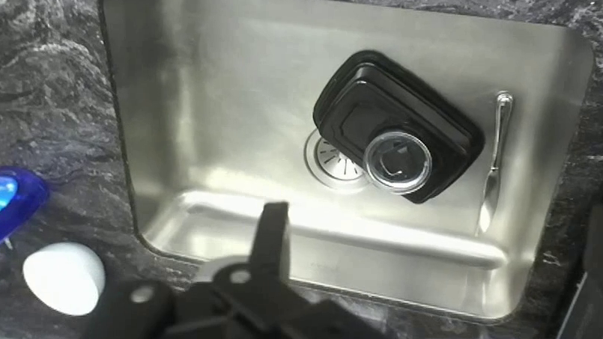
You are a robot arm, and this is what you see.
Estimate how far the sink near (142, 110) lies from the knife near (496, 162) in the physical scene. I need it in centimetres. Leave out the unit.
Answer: 48.8
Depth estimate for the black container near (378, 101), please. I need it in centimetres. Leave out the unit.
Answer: 70.8
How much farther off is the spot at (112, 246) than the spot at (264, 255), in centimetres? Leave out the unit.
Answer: 71.9
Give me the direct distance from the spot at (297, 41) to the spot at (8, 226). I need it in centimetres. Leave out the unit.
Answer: 45.4
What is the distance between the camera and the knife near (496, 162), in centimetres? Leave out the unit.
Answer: 73.5
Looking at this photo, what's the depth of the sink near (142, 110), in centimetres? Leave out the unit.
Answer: 76.7
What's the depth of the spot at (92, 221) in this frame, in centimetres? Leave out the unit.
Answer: 83.0
